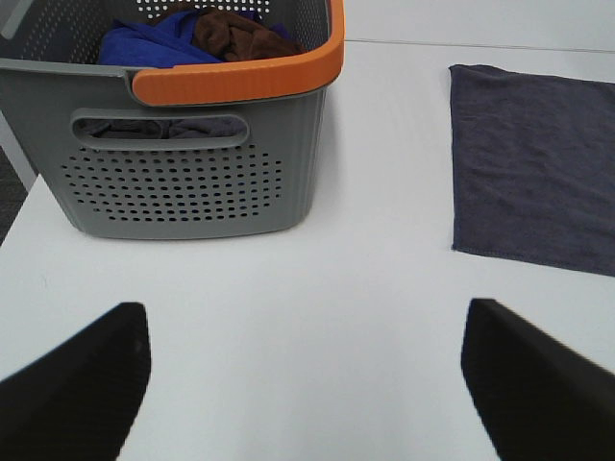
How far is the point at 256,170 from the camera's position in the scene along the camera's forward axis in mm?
379

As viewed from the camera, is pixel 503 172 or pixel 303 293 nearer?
pixel 303 293

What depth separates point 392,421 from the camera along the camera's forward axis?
34.8 centimetres

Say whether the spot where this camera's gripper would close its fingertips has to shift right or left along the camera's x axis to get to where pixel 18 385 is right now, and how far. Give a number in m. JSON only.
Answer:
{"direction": "left", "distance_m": 0.047}

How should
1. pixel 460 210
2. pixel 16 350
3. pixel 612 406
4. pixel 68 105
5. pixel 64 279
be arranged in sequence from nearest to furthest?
pixel 612 406, pixel 68 105, pixel 16 350, pixel 64 279, pixel 460 210

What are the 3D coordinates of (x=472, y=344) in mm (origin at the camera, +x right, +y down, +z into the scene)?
(40, 33, 116)

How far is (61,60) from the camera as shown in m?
0.471

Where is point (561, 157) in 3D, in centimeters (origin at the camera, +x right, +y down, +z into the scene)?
(29.4, -6.0, 54.8)

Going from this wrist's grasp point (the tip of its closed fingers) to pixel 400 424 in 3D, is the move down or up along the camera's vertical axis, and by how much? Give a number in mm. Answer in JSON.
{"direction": "down", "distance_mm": 124}

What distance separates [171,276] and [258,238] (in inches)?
3.37

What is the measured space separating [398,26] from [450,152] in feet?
0.948

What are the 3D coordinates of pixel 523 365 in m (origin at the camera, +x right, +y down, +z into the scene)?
(0.042, 0.030, 0.093)

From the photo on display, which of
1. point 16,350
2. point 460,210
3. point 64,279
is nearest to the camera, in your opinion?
point 16,350

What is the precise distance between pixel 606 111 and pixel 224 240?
511 millimetres

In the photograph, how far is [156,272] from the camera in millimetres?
422

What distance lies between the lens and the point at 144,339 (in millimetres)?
116

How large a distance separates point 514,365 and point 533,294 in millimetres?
369

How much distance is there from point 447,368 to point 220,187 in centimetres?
23.1

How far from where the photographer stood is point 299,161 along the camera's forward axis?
15.25 inches

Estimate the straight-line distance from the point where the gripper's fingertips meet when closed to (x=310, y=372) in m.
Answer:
0.265

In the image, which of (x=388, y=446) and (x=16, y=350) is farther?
(x=16, y=350)

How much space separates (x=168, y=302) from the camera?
1.324ft

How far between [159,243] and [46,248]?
3.89 inches

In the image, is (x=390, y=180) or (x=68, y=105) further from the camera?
(x=390, y=180)

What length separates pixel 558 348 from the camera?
93 mm

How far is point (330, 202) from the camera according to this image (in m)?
0.487

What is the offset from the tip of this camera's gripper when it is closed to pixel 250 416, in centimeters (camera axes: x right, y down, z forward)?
(-4.0, 11.8, 22.4)
